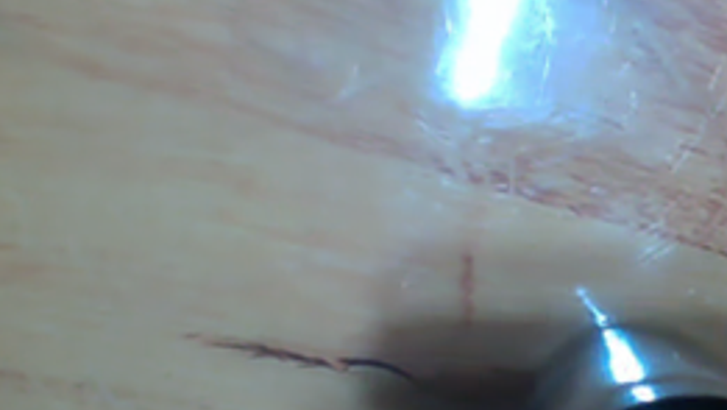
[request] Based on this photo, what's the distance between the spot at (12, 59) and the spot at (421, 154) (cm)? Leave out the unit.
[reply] 10.8
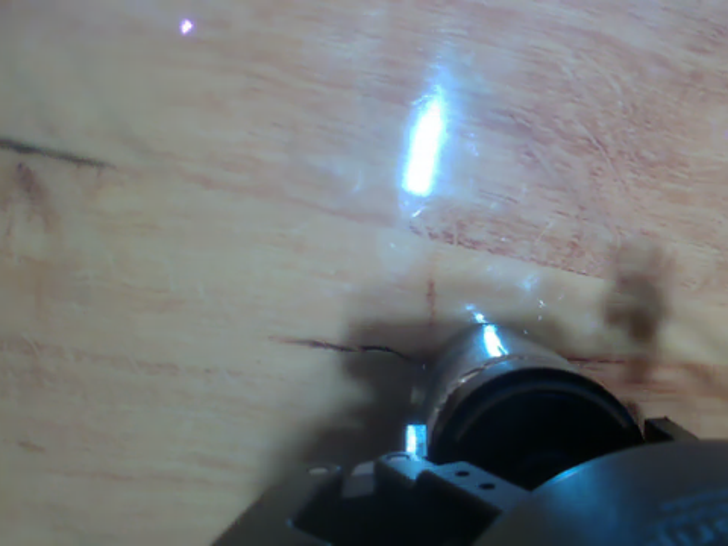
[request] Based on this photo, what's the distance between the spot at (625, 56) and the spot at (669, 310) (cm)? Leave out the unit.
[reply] 11.4
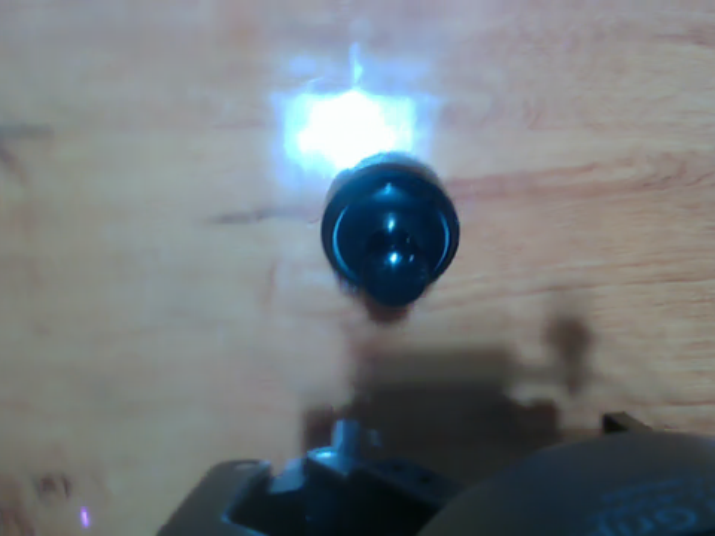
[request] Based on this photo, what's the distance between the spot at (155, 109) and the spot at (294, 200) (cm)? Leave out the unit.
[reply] 10.2
